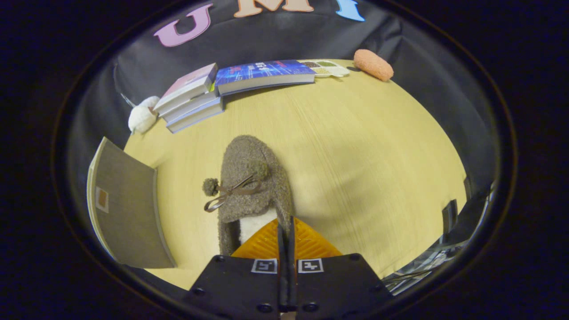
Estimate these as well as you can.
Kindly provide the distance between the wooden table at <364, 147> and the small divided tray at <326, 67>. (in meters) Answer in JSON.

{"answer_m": 0.385}

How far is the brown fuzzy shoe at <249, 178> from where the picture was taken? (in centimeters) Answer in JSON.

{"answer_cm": 14.7}

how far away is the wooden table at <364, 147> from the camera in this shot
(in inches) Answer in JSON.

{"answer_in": 9.0}

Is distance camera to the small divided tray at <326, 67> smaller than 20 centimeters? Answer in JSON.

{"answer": false}

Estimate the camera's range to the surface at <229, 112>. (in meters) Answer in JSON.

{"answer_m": 0.302}

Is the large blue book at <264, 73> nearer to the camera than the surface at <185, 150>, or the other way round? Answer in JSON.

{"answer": "surface at <185, 150>"}

